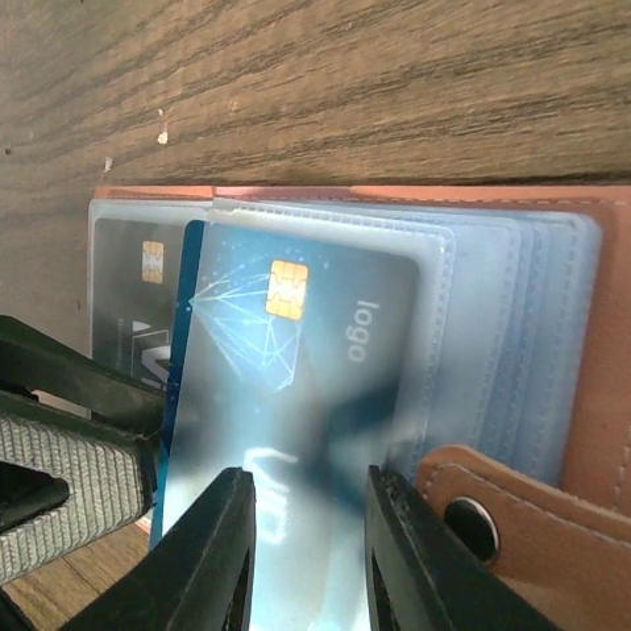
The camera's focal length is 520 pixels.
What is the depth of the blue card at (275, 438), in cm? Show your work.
Physical size ~ 7.5 cm
Endpoints: (253, 593), (304, 238)
Size in pixels = sqrt((304 - 253)**2 + (593 - 238)**2) = 359 px
Depth = focal length * physical size / size in pixels = 520 * 7.5 / 359 = 10.9 cm
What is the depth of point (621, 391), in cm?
7.5
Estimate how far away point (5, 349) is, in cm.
14.2
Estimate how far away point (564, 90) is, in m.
0.081
